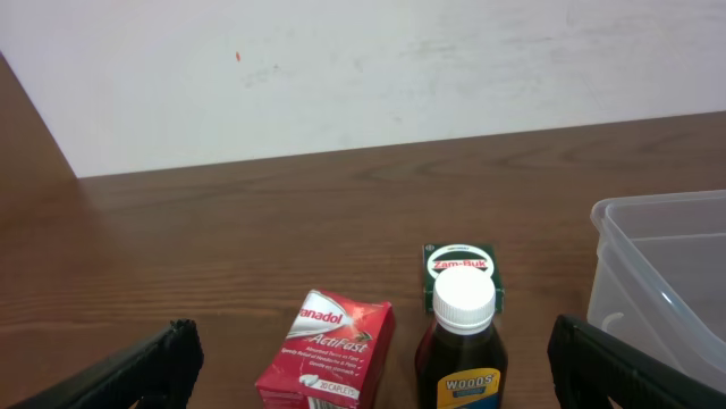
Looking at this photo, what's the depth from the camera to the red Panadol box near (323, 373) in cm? 23.5
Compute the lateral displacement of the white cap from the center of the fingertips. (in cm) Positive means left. -4.8
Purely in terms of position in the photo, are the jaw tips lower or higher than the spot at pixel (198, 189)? Lower
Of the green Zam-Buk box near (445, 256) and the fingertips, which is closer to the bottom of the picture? The fingertips
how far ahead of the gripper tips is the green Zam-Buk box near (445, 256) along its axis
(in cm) 20.5
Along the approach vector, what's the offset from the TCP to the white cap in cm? 6.8
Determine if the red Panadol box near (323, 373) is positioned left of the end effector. Yes
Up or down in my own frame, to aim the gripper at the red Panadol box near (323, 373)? down
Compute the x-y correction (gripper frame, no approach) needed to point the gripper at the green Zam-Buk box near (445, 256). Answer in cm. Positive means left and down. -7.1, 11.3
